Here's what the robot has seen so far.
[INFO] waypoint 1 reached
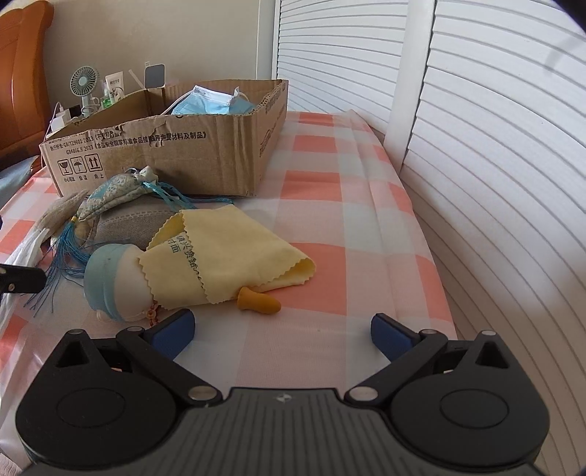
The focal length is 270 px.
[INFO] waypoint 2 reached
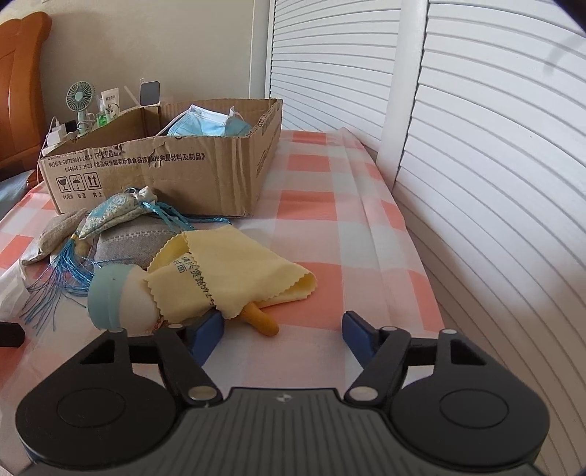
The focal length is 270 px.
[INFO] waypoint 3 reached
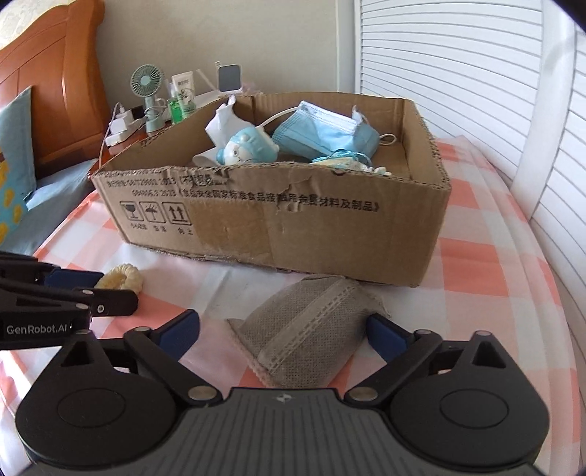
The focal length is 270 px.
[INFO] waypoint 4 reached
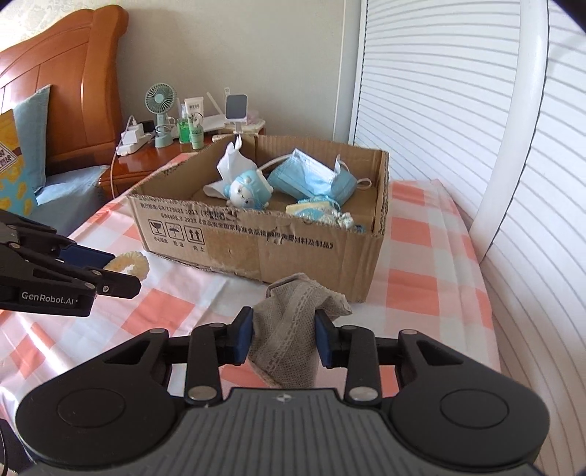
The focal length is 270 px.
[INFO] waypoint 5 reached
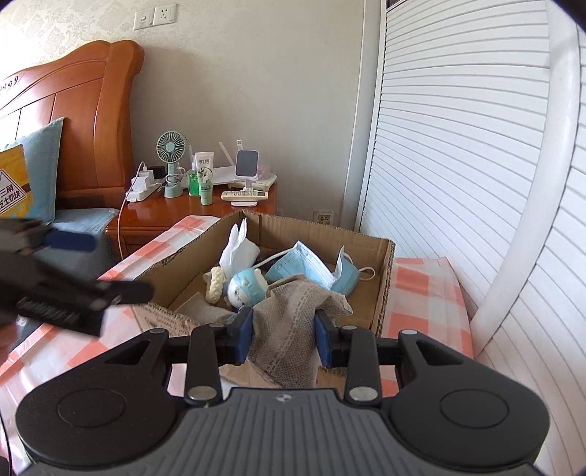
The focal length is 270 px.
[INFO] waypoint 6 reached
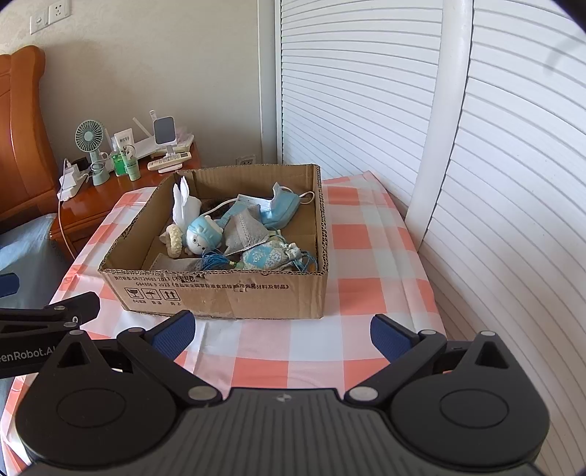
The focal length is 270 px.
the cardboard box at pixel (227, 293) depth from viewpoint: 27 cm
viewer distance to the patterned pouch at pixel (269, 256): 32 cm
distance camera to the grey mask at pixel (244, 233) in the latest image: 35 cm
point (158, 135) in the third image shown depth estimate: 25 cm
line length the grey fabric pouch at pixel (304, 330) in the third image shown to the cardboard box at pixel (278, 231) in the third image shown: 6 cm
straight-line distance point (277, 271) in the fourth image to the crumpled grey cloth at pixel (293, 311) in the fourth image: 11 cm
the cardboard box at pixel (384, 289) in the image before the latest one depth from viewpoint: 28 cm
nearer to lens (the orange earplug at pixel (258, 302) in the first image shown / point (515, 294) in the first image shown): The orange earplug at pixel (258, 302) in the first image shown
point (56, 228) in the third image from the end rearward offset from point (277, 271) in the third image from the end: 25 cm
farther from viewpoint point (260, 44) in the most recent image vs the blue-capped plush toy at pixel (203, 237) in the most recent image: Point (260, 44) in the most recent image
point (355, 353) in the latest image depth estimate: 27 cm
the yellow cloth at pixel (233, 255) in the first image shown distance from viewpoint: 16 cm
